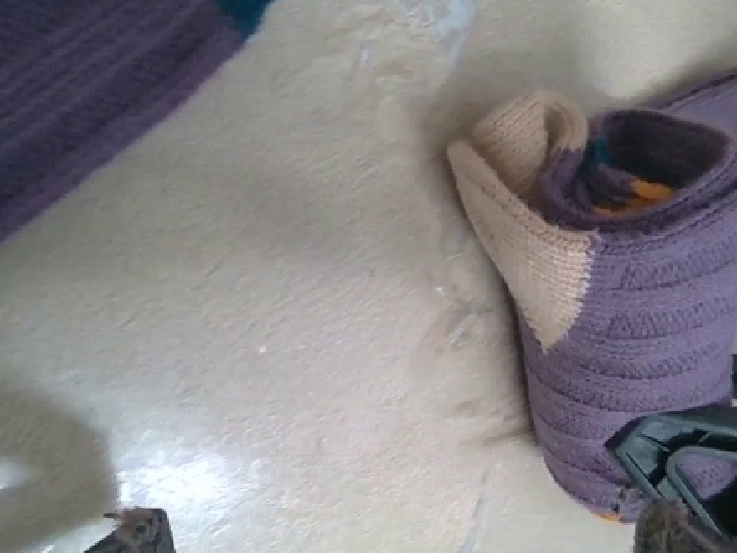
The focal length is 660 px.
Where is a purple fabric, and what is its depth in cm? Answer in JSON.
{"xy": [652, 337], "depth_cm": 12.9}
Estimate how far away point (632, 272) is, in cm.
12.0
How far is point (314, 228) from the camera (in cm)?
11.4
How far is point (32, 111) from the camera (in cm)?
6.7
